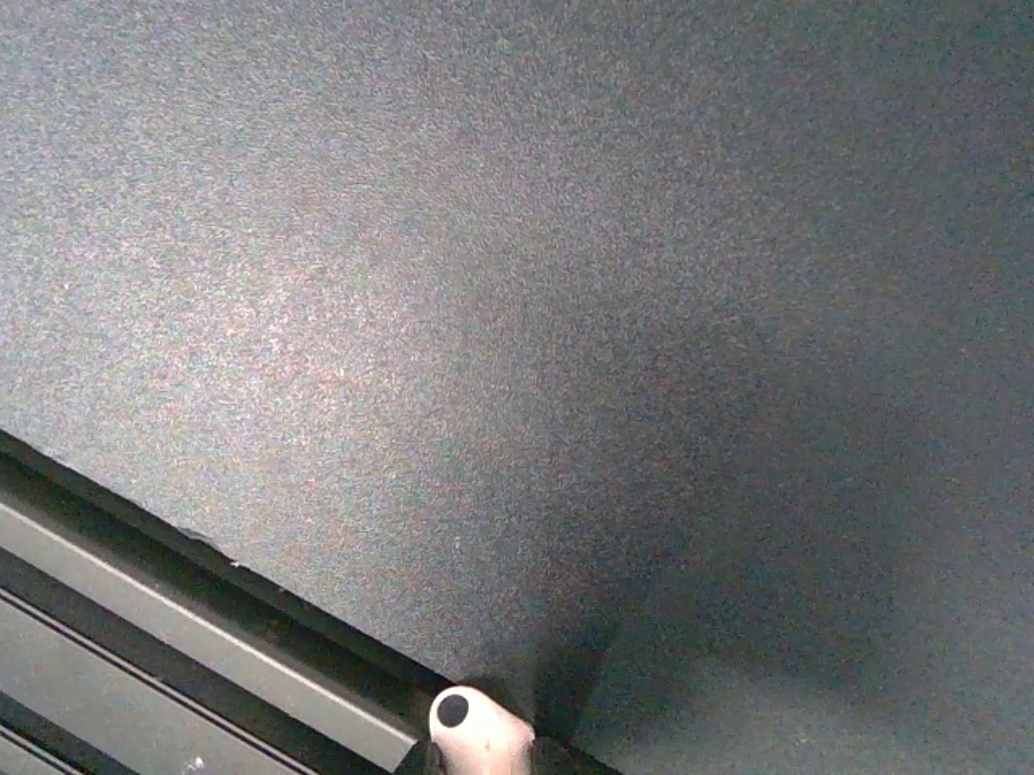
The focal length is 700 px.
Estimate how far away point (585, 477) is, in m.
0.097
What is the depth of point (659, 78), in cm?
8.3
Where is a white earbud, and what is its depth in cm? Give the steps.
Pixel: (479, 733)
Endpoints: (430, 730), (532, 730)
Apparent size = 532 - 430 = 102 px
Real size ≈ 1.6 cm
Depth = focal length × real size / apparent size = 700 × 1.6 / 102 = 11.0 cm
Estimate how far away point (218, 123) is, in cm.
9.5
